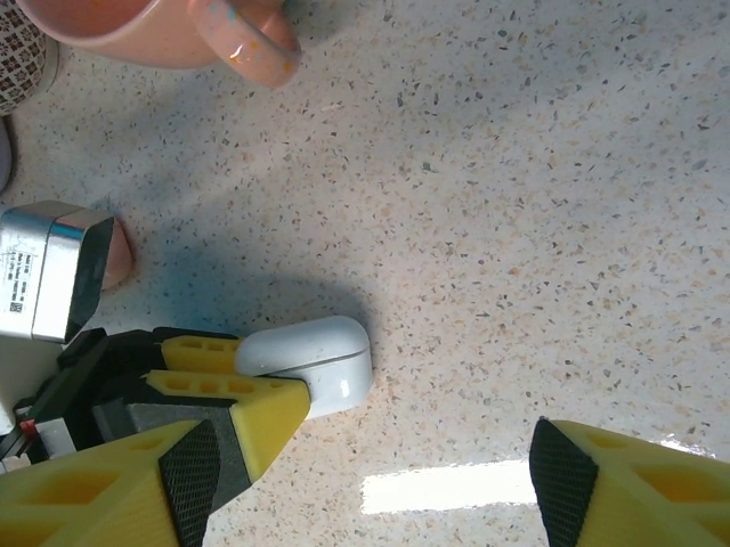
**Find the distance between pixel column 662, row 376 and the camera. Measure in centimeters.**
Close to 16.6 cm.

**Pixel column 14, row 199 closer than pixel column 481, row 441?**
no

**hey which is further back, pixel column 41, row 195 or the white case at pixel column 314, row 359**
Pixel column 41, row 195 is further away.

**Give me the depth of pixel column 673, row 336. Measure in centimeters.**
That's 16.3 cm.

**Pixel column 674, row 207 or pixel column 235, row 296: which one is nearer the camera?**
The closer one is pixel column 674, row 207.

**distance from the white case at pixel column 314, row 359 to pixel column 673, row 336? Measure in centimeters.**
Around 13.9 cm.

**What is the direct line distance between pixel column 235, row 296 and pixel column 481, row 441? Measure in centimeters.**
Just about 14.5 cm.

